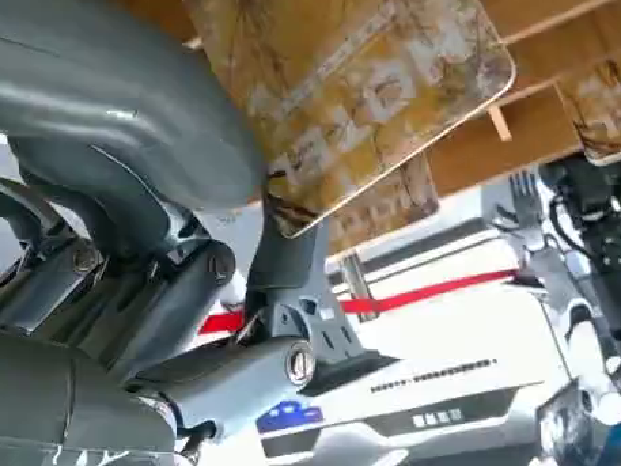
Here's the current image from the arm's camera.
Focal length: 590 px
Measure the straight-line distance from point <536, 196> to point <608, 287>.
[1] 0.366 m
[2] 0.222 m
1
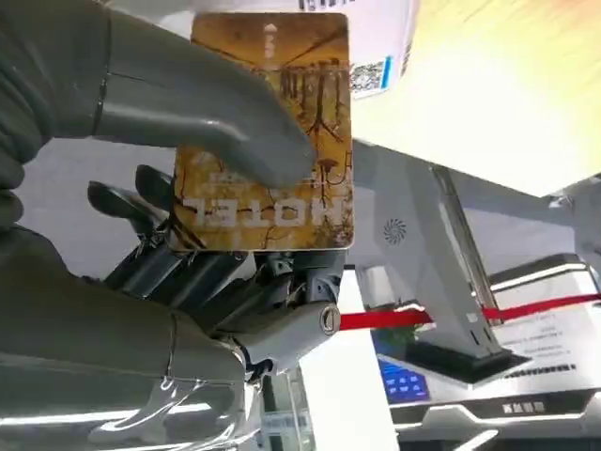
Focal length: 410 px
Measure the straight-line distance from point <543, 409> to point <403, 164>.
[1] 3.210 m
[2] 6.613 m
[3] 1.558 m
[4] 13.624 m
2
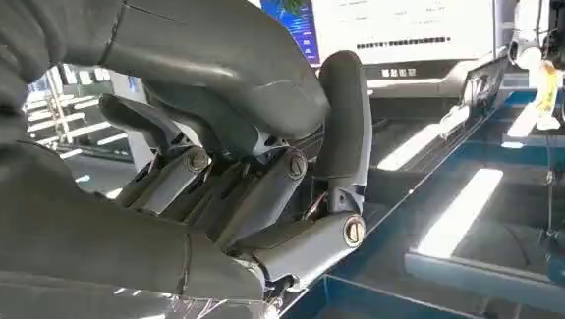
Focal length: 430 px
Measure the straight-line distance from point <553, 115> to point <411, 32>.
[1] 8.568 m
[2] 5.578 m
2
